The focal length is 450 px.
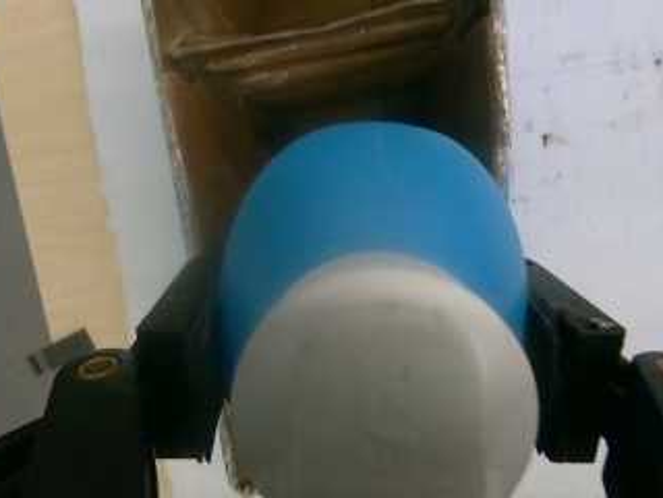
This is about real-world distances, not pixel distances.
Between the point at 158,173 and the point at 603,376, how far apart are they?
1.008 ft

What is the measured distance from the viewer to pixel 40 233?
35.1 cm

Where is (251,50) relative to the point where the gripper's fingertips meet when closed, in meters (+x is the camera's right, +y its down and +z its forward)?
(-0.034, -0.078, 0.046)

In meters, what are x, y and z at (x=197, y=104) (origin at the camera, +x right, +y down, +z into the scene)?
(-0.049, -0.052, 0.161)

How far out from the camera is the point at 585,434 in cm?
7.7

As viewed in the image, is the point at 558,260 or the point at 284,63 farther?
the point at 558,260

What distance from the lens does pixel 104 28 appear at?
0.308 m

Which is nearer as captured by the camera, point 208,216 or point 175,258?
point 208,216

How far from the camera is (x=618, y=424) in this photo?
7.2cm

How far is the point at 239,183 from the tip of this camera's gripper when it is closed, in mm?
97

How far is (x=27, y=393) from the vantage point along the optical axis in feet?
3.678

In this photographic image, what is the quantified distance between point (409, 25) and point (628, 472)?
141 mm

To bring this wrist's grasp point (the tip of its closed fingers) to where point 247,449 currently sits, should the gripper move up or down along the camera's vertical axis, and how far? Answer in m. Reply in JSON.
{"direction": "down", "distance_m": 0.019}

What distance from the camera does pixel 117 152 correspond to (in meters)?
0.320

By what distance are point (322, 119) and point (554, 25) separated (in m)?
0.153

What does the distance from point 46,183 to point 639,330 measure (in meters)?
0.443

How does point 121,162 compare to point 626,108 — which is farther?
point 121,162

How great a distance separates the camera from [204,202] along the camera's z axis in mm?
157

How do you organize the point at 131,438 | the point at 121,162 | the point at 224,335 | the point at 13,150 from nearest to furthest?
1. the point at 131,438
2. the point at 224,335
3. the point at 121,162
4. the point at 13,150

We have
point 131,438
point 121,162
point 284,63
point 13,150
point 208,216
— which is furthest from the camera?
point 13,150

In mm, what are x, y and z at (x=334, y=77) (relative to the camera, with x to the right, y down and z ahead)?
(1, -79, 208)

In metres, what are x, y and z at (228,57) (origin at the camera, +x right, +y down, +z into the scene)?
(-0.038, -0.070, 0.163)

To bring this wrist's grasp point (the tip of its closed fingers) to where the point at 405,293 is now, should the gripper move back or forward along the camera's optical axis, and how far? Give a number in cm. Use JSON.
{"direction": "back", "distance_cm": 5.5}

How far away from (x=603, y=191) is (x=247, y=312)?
289 millimetres

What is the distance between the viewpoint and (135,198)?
32.4 cm

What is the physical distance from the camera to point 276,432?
5.8 cm

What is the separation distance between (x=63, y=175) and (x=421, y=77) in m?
0.280
